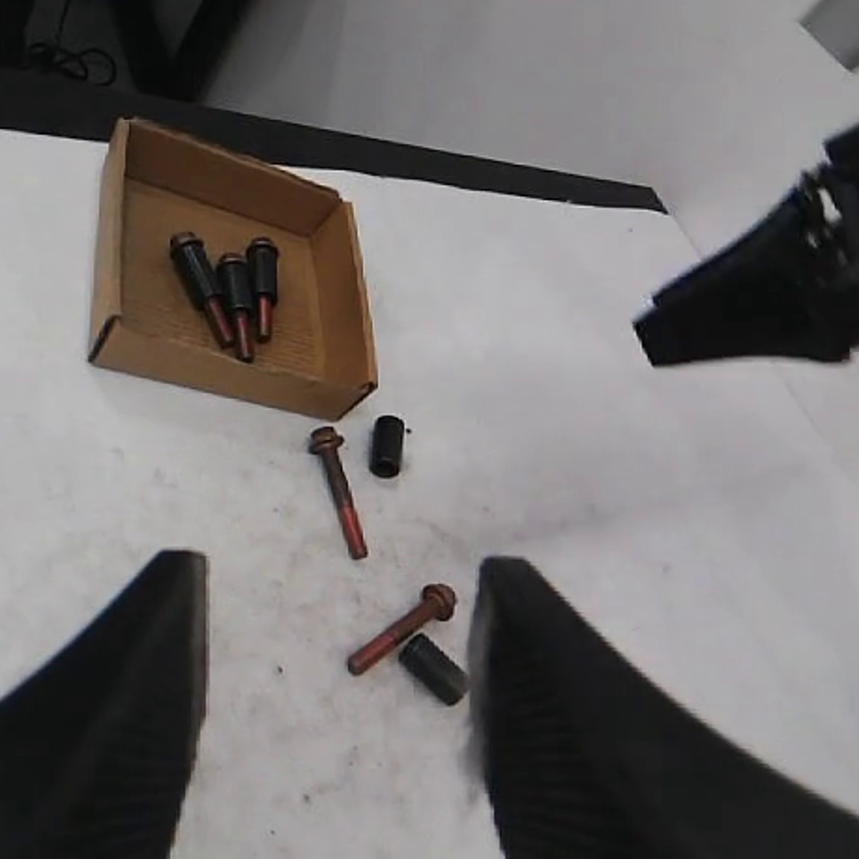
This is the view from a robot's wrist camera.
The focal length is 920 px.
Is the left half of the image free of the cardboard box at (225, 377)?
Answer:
no
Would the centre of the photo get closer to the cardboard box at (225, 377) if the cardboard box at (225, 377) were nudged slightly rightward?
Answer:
yes
